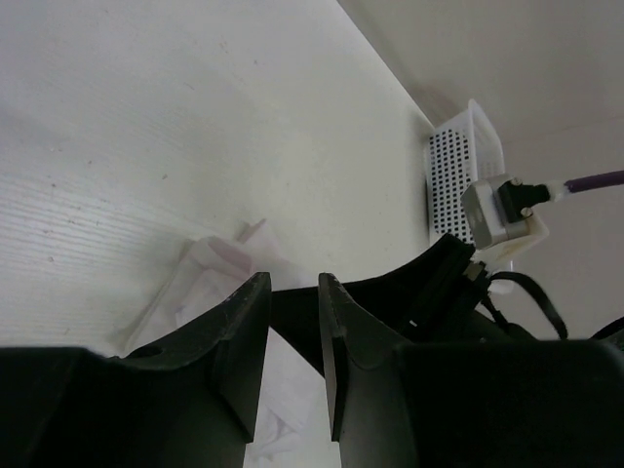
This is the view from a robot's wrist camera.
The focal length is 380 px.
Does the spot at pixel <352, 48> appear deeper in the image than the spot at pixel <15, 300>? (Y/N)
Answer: Y.
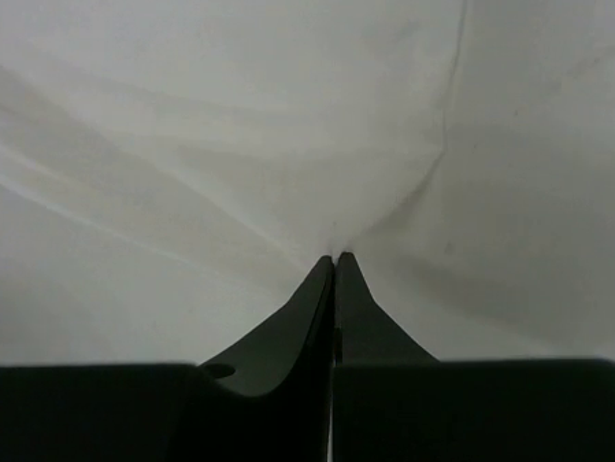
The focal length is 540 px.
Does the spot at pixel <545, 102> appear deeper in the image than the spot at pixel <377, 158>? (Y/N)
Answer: N.
